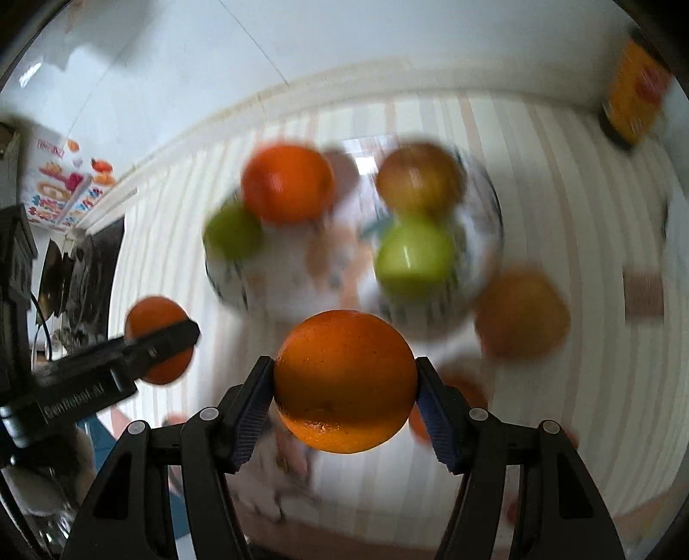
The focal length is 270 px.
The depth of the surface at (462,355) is one hundred eighty-two millimetres.
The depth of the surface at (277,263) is two hundred forty-two millimetres.
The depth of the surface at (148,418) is two hundred ninety-six millimetres.
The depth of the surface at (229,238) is two hundred thirteen millimetres.
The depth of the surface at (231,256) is two hundred twenty-four millimetres.
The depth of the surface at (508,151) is one hundred ninety millimetres.
